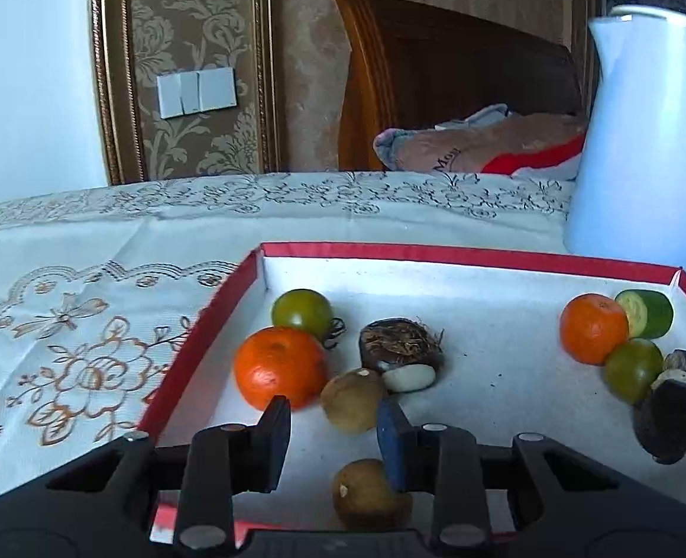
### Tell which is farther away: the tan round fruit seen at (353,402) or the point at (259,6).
The point at (259,6).

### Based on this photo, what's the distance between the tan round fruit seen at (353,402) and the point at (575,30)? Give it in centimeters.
Roughly 286.3 cm.

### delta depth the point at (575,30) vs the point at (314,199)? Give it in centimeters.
Roughly 163.6 cm.

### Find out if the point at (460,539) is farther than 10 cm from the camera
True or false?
False.

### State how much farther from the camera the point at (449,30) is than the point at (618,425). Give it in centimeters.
Roughly 109.1 cm.

